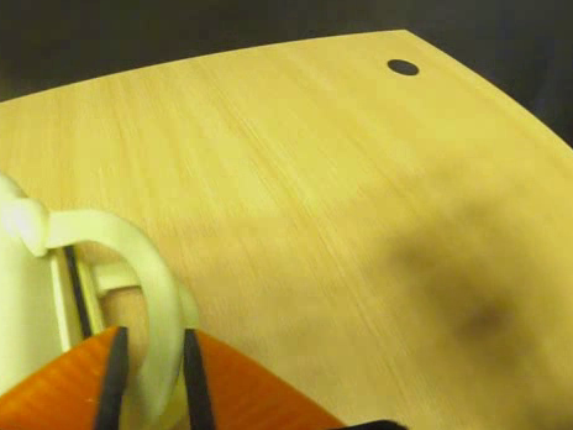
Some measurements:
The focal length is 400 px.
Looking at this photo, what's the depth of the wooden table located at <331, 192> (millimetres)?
411 millimeters.
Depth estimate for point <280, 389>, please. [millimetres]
105 millimeters.
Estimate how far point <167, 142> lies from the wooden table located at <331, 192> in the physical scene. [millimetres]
203 millimeters.
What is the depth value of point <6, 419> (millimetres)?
66 millimeters.
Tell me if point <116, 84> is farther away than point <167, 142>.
Yep.
